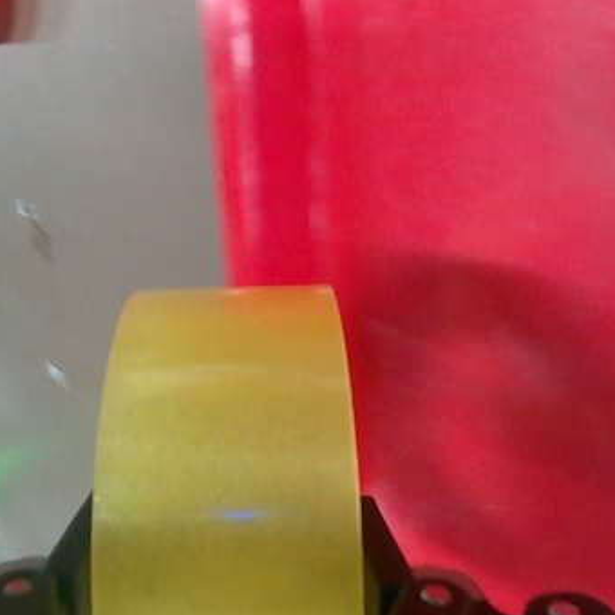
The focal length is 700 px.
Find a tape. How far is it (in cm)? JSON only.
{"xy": [228, 541], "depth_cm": 12.3}
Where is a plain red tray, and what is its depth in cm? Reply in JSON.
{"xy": [538, 80], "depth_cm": 18.5}
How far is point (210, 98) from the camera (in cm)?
29.8
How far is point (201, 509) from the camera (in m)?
0.124
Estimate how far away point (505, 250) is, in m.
0.207
